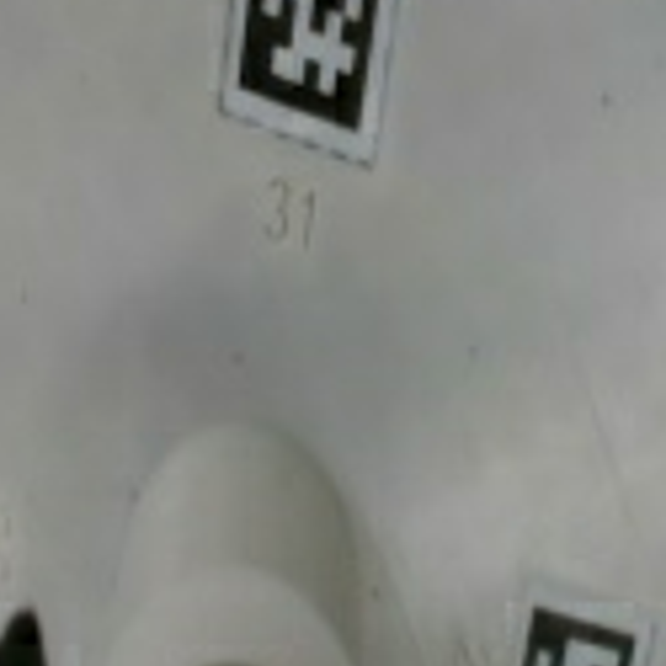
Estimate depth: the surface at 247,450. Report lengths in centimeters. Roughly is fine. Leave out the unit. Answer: 15
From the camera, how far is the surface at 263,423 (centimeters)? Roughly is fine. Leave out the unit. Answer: 15
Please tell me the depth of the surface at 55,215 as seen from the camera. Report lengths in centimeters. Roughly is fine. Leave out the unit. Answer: 14
